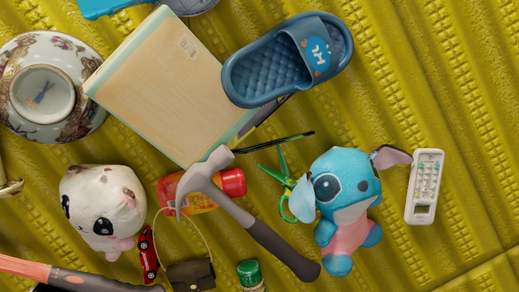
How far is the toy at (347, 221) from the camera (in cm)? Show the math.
Edges: (389, 144), (329, 273)
True size ≈ 22.2 cm
Size in the image = √((389 − 329)² + (273 − 144)²) = 142 px
Focal length ≈ 370 px
Distance = focal length × true size / size in the image = 370 × 22.2 / 142 = 57.8 cm
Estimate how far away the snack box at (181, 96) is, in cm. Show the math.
Edges: (122, 42), (227, 144)
True size ≈ 19.7 cm
Size in the image = √((227 − 122)² + (144 − 42)²) = 146 px
Distance = focal length × true size / size in the image = 370 × 19.7 / 146 = 49.9 cm
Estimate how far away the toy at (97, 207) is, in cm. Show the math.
Edges: (109, 164), (109, 262)
True size ≈ 14.7 cm
Size in the image = 262 − 164 = 98 px
Distance = focal length × true size / size in the image = 370 × 14.7 / 98 = 55.5 cm
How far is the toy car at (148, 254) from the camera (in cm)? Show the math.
Edges: (144, 229), (153, 280)
True size ≈ 8.6 cm
Size in the image = √((153 − 144)² + (280 − 229)²) = 52 px
Distance = focal length × true size / size in the image = 370 × 8.6 / 52 = 61.2 cm
